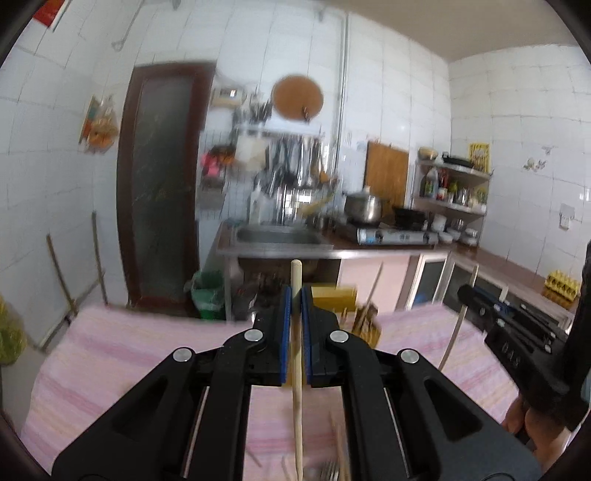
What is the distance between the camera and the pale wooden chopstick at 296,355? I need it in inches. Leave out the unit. 4.3
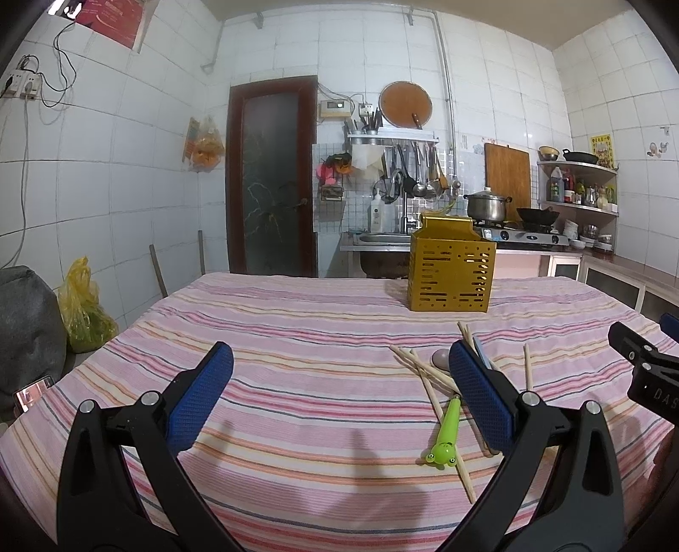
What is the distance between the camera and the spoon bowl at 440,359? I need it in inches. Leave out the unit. 11.1
